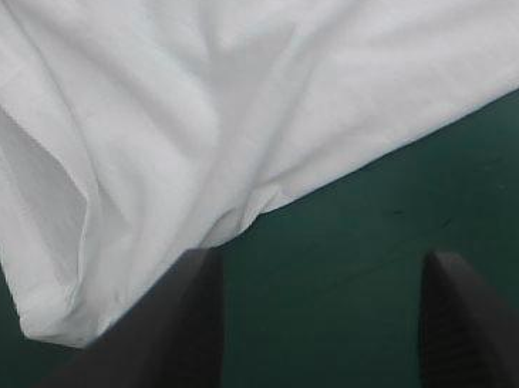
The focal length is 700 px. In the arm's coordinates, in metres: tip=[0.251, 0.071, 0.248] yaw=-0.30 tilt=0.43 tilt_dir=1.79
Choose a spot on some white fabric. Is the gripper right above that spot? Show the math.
White fabric: pixel (182, 13)
Going straight down, the gripper lands at: (406, 198)
Offset right in the picture: about -0.093 m
Offset up in the picture: about 0.075 m
Picture right, in the arm's axes = (cos(yaw), sin(yaw)) = (cos(-0.30), sin(-0.30)) = (0.955, -0.296)
Picture up, in the arm's axes = (-sin(yaw), cos(yaw)) = (0.296, 0.955)
Move = offset right * picture right + offset up * picture up = -0.093 * (0.955, -0.296) + 0.075 * (0.296, 0.955) = (-0.067, 0.099) m
Target = tip + move = (0.251, 0.071) + (-0.067, 0.099) = (0.184, 0.170) m
Length of the move = sqrt((-0.067)^2 + 0.099^2) = 0.120 m
Lined up (within 0.02 m)? 0.120 >= 0.02, so no
